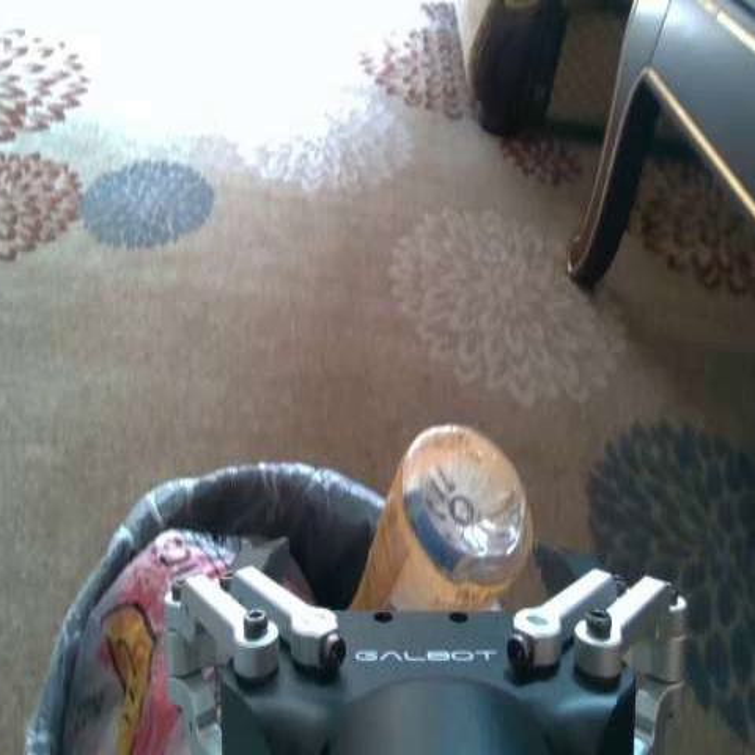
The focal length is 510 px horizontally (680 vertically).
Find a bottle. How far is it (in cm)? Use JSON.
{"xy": [449, 511], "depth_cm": 19.9}
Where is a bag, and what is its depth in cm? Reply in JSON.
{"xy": [134, 647], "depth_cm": 24.4}
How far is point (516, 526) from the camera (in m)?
0.20
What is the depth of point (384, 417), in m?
0.75
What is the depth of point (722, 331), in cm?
97.2
